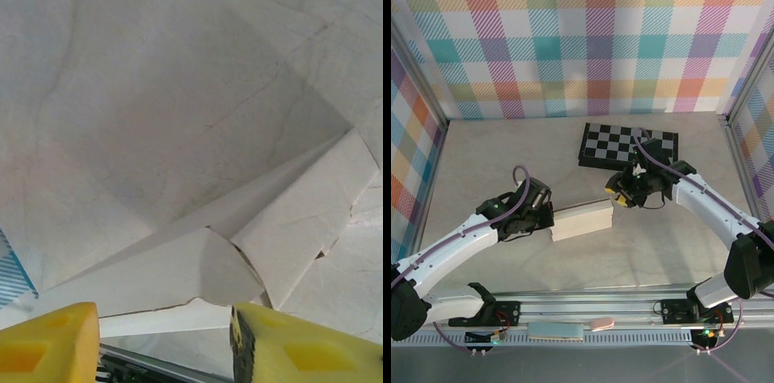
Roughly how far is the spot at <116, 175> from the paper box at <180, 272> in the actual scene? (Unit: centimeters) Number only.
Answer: 22.4
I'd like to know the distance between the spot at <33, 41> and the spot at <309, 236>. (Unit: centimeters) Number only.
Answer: 31.7
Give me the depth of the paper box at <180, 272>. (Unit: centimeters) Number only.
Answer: 14.1
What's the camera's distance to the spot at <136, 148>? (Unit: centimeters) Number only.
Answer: 31.3
